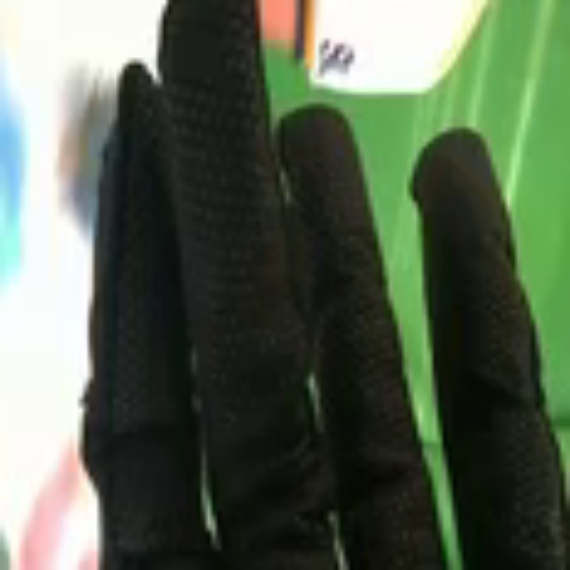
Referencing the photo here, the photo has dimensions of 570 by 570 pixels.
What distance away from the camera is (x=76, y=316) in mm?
310

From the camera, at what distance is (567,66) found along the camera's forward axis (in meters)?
1.078

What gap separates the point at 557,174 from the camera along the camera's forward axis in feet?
3.640

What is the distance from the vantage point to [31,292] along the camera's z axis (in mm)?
269

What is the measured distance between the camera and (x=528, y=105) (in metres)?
1.103

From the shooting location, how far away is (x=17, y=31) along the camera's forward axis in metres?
0.241

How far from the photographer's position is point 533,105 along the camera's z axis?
3.601ft

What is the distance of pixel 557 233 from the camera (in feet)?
3.687

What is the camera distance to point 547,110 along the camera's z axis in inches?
43.03
